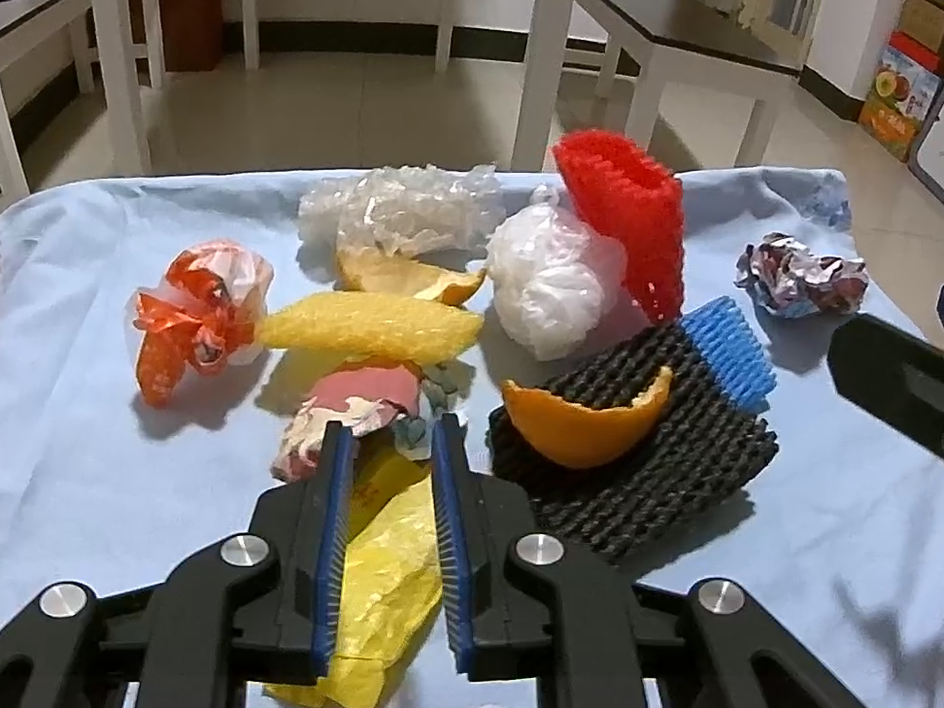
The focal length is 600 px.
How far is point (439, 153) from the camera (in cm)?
139.4
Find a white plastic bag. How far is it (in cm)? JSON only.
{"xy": [549, 275], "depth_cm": 22.7}
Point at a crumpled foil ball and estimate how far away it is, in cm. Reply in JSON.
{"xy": [801, 275], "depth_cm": 24.0}
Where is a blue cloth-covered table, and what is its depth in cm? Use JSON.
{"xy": [78, 459], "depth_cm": 19.9}
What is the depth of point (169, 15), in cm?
156.8
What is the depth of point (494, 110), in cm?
160.2
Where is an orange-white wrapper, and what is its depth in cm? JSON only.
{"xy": [194, 314], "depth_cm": 21.3}
